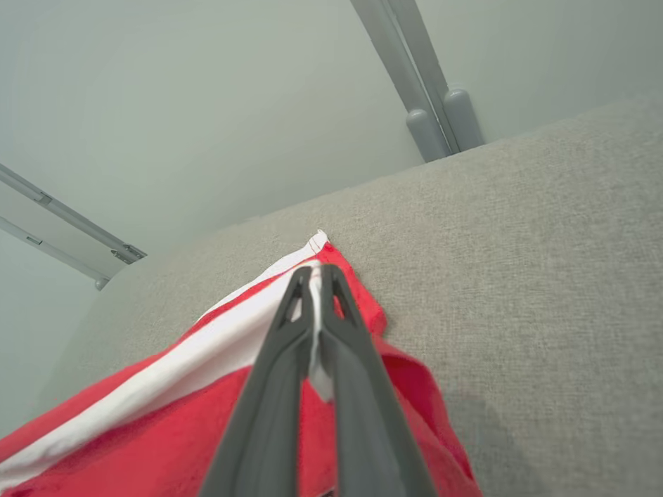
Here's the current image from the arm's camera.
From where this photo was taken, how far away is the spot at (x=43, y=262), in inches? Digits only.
33.3
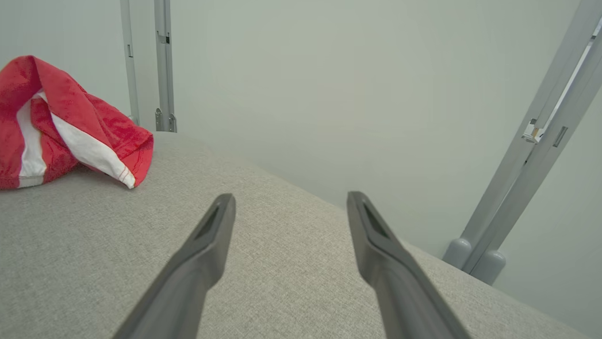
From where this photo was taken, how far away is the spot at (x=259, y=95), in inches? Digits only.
29.5
